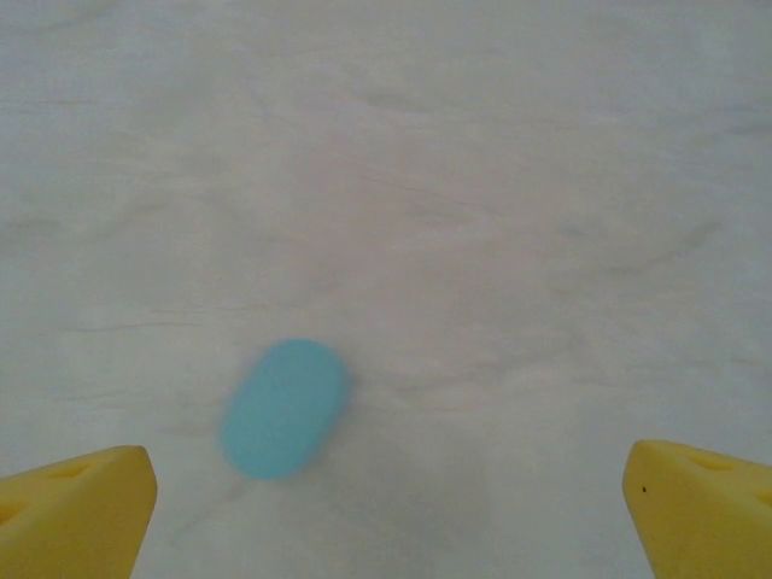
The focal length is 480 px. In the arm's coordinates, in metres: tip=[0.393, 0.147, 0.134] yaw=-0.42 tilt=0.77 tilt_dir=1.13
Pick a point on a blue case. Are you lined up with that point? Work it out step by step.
Blue case: at (282, 408)
Going straight down, the gripper lands at: (382, 454)
Gap right in the image: about -0.040 m
Gap up in the image: about 0.018 m
Image right, in the arm's axes = (cos(yaw), sin(yaw)) = (cos(-0.42), sin(-0.42)) = (0.913, -0.408)
Image up, in the arm's axes = (-sin(yaw), cos(yaw)) = (0.408, 0.913)
Move = gap right * image right + gap up * image up = -0.040 * (0.913, -0.408) + 0.018 * (0.408, 0.913) = (-0.029, 0.033) m
Target = tip + move = (0.393, 0.147) + (-0.029, 0.033) = (0.364, 0.180) m
Distance to move = sqrt((-0.029)^2 + 0.033^2) = 0.044 m
Lined up (within 0.02 m)? 0.044 >= 0.02, so no
